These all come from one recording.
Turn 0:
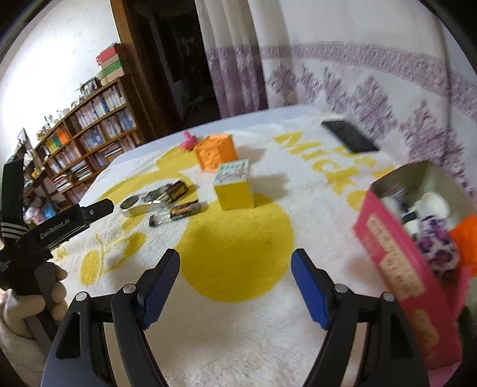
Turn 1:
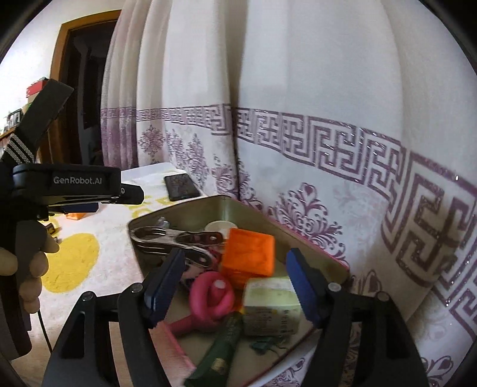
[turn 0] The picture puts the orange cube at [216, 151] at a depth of 29.6 centimeters.
